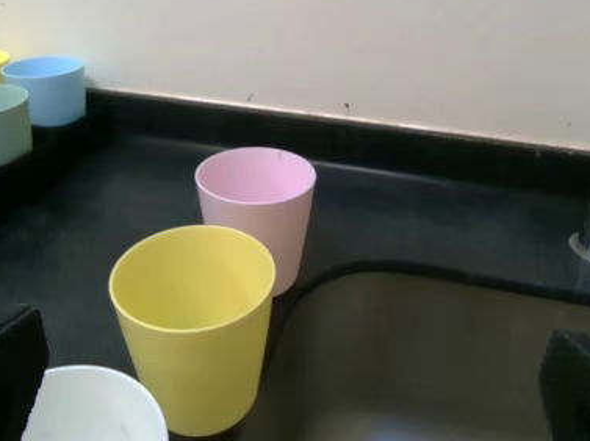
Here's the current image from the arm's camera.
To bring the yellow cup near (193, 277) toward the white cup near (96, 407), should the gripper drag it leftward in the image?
yes

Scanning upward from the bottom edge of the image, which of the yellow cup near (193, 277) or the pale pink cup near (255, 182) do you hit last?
the pale pink cup

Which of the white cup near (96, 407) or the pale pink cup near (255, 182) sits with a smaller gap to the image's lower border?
the white cup

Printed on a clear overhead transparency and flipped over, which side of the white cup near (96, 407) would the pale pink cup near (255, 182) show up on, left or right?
left

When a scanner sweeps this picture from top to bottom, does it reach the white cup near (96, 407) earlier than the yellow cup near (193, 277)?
no

